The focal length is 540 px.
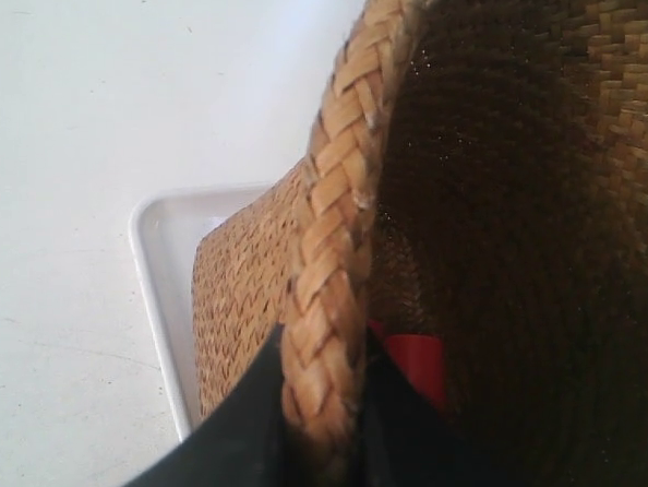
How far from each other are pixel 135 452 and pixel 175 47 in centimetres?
32.8

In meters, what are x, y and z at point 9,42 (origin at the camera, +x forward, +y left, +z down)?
(0.388, 0.231, -0.148)

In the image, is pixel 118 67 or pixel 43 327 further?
pixel 118 67

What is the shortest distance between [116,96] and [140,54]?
2.18 inches

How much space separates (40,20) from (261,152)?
0.197 m

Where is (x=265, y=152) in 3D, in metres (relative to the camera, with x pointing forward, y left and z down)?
(0.447, 0.049, -0.077)

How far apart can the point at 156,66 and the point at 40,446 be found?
0.297m

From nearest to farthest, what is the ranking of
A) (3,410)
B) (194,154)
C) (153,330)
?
(3,410)
(153,330)
(194,154)

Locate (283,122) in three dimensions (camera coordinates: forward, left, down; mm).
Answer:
(473, 36, -107)

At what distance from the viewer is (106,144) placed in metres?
0.382

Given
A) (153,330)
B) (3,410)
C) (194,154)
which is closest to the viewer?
(3,410)

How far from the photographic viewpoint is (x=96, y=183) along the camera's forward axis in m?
0.364

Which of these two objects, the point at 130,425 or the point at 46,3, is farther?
the point at 46,3

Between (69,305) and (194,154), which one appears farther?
(194,154)

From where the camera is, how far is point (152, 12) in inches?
18.43

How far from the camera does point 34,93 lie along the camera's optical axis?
14.85 inches

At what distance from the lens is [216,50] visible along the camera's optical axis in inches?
18.95

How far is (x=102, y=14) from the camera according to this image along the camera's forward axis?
0.443 m

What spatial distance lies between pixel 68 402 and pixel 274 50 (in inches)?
14.25

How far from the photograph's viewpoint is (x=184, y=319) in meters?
0.338

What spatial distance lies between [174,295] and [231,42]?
10.61 inches

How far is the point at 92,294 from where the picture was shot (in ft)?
1.073

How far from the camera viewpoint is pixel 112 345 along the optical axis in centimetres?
31.9
